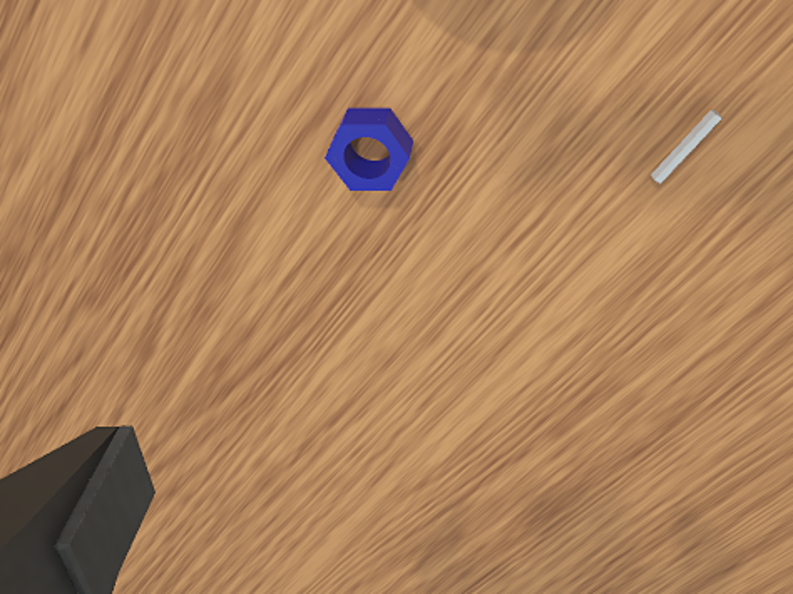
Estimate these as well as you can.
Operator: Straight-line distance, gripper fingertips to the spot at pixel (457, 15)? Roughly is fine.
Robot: 26 cm.
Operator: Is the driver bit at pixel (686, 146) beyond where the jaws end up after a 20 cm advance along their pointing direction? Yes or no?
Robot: Yes.
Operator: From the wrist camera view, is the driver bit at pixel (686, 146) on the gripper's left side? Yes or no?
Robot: No.
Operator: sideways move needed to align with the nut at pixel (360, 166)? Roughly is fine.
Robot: Left: 7 cm.
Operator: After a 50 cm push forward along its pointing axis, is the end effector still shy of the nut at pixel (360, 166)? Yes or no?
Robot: No.
